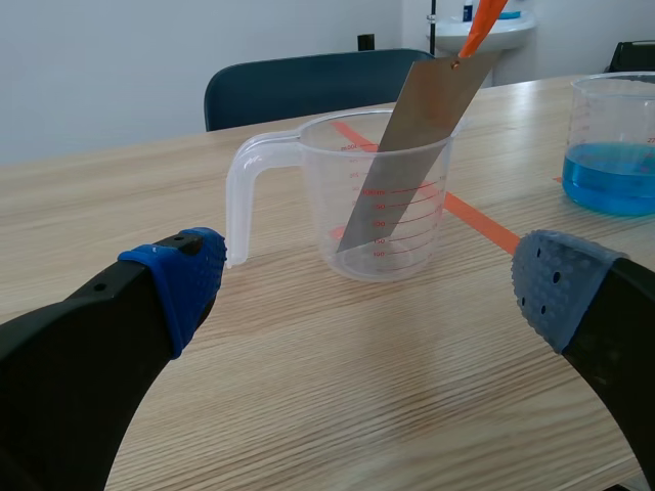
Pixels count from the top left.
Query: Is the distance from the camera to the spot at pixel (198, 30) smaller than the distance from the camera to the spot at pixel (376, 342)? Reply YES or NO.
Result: NO
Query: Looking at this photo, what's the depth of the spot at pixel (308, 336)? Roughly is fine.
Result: 9in
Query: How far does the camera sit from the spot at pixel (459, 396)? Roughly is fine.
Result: 7in
